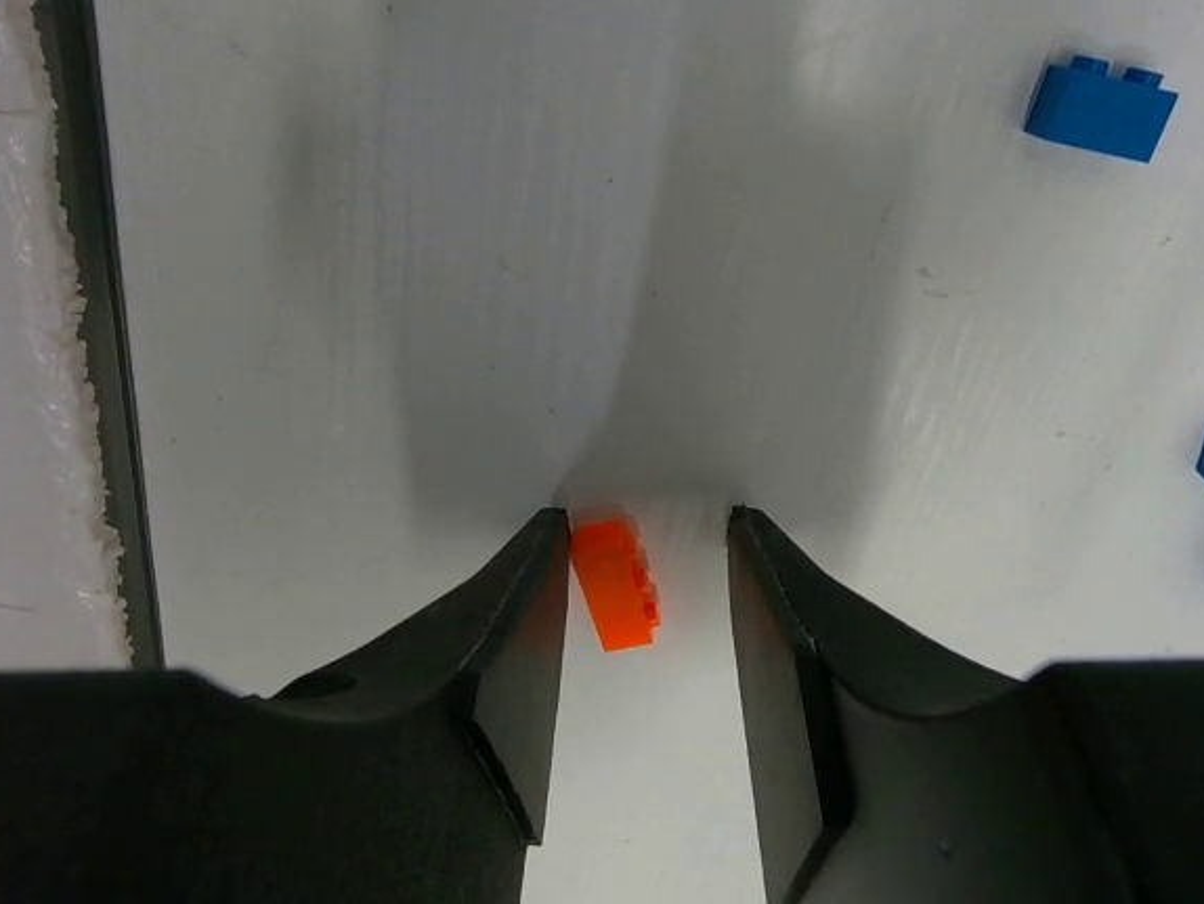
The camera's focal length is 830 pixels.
How wide does the small orange lego measure? (Unit: inches)
0.5 in
camera to the small orange lego distance pls
(a) 6.0 in (b) 3.4 in
(a) 6.0 in
